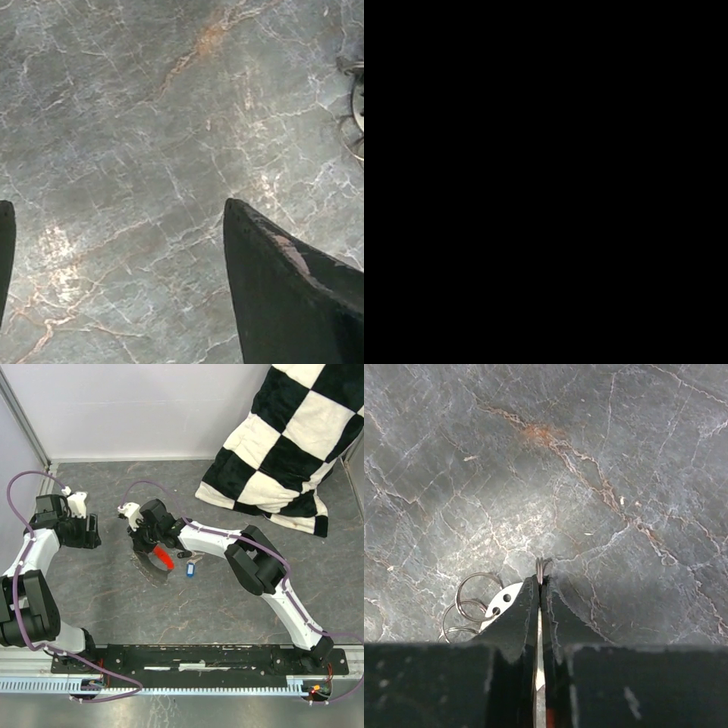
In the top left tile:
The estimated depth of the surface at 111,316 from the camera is 24.0 cm.
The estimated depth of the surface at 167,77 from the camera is 21.4 cm.
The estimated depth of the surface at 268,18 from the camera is 21.7 cm.
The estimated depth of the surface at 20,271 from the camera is 22.3 cm.
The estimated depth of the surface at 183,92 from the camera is 21.7 cm.
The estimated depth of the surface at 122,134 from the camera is 21.6 cm.
